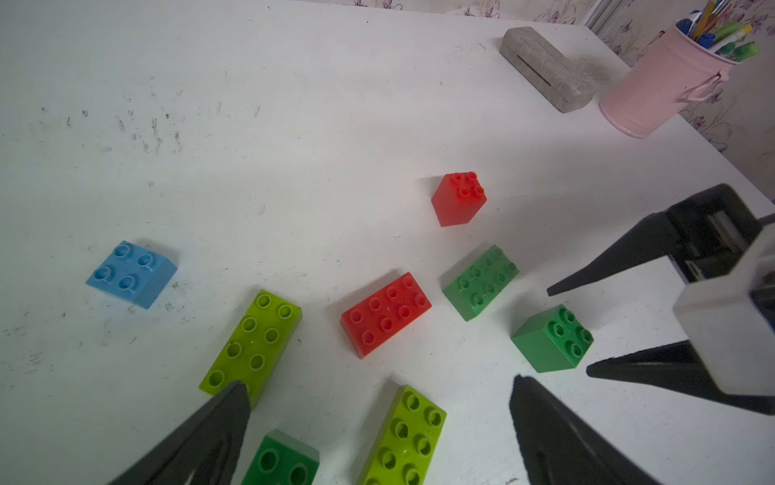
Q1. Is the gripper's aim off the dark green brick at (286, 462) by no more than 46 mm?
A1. No

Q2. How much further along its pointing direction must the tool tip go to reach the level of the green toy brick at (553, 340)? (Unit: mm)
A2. 81 mm

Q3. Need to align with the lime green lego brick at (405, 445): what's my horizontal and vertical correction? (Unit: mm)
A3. Right 13 mm, down 91 mm

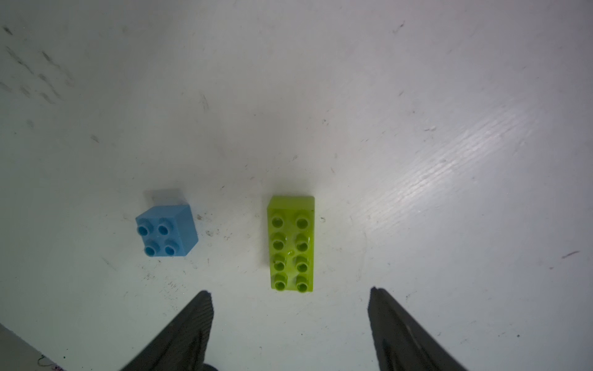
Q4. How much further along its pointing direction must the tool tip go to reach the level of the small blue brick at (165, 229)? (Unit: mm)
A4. 57 mm

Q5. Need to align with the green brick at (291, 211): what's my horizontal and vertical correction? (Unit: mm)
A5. Left 1 mm, up 12 mm

